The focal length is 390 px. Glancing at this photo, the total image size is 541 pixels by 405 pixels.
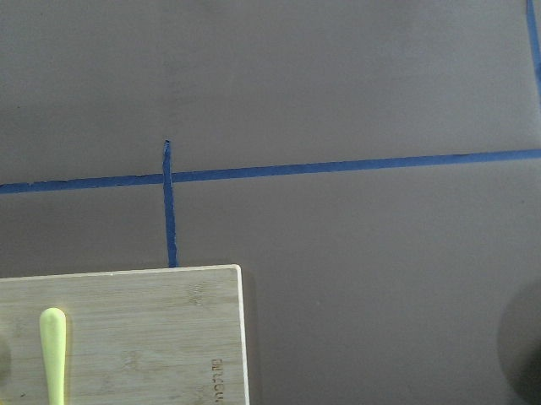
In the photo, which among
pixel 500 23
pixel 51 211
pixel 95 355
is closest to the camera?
pixel 95 355

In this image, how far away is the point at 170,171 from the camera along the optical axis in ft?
1.304

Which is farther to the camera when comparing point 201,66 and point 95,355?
point 201,66

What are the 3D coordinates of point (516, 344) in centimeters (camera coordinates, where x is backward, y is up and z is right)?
(-39.7, -14.2, 25.0)

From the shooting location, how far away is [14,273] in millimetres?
383

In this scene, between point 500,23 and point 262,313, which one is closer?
point 262,313

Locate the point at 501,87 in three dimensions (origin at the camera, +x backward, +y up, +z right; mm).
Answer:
(-417, 125, 246)

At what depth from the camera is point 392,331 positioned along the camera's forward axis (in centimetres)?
39.4

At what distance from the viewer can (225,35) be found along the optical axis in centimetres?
41.0

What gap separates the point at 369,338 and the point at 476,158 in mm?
217

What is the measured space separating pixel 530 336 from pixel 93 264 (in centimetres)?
44.6

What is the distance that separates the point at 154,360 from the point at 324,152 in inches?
10.30

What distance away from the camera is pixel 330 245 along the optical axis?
1.306ft

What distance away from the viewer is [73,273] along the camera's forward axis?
0.385 metres

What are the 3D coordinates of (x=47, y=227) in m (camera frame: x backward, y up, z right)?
(-0.388, -0.022, -0.220)

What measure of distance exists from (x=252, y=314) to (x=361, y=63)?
0.925 feet

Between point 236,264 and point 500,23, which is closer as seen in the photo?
point 236,264

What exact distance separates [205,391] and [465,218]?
30.9 cm

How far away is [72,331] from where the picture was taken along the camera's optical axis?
366 millimetres

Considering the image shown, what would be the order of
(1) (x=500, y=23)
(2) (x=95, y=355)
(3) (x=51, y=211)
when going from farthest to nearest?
(1) (x=500, y=23)
(3) (x=51, y=211)
(2) (x=95, y=355)

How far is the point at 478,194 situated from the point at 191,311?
31.3 cm

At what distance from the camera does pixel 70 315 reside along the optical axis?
36.7 centimetres

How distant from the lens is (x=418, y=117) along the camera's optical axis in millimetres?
411
